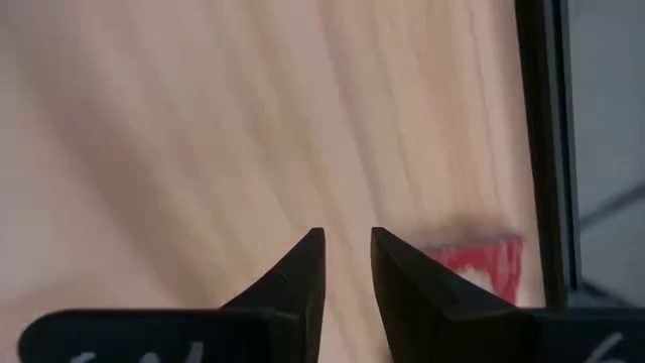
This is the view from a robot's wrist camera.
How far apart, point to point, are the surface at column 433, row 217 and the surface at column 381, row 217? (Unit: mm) about 45 millimetres
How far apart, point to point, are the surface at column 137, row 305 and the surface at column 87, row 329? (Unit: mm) about 190 millimetres
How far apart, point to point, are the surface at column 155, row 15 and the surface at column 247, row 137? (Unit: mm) about 77 millimetres
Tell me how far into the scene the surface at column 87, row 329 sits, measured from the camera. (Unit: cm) about 3.4 centimetres
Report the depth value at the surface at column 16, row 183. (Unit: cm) about 16.2 centimetres
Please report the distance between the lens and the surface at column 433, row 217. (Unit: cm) about 24.9 centimetres
